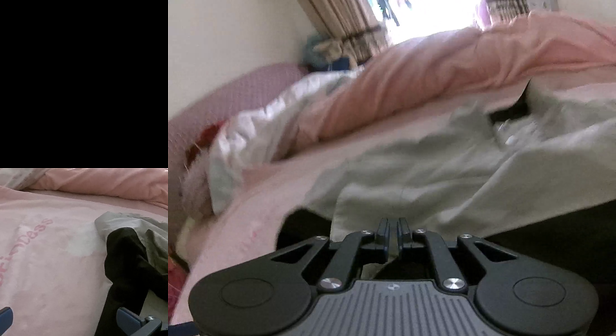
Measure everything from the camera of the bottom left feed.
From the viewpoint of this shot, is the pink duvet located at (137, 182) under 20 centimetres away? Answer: No
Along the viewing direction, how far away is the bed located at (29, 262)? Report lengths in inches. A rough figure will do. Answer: Approximately 11 inches.
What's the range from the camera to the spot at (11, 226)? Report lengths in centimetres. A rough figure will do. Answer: The depth is 36 centimetres.
